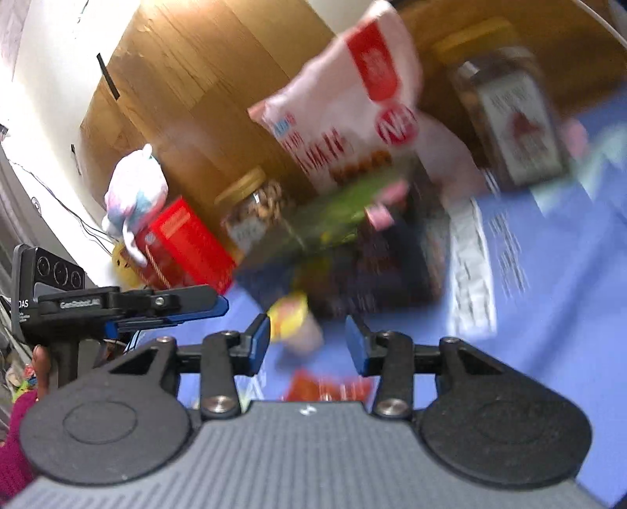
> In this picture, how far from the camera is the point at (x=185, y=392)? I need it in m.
around 0.312 meters
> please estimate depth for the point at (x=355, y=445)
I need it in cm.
around 4.4 centimeters
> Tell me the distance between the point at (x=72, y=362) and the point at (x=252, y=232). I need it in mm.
around 295 millimeters
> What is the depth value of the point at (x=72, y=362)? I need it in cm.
around 15.6 centimeters
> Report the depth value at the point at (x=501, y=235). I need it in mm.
around 208 millimeters
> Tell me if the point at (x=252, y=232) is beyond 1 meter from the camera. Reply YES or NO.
NO
